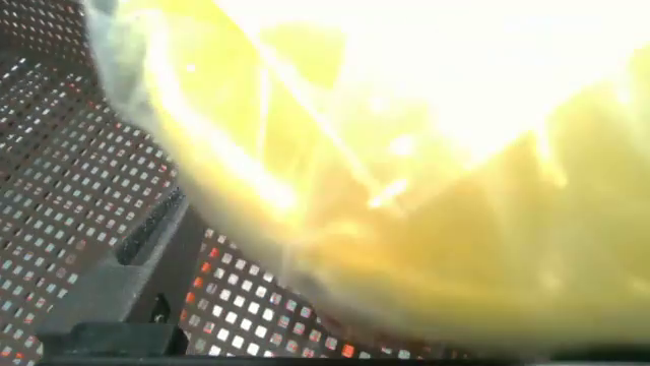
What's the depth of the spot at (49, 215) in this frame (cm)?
Approximately 27.7 cm.
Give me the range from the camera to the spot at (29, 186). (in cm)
That's 28.9 cm.
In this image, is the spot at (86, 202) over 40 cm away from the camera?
nope
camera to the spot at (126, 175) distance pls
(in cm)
It's roughly 28.8 cm from the lens.
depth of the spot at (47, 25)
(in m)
About 0.306 m from the camera.
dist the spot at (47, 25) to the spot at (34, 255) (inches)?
I get 8.3 in.
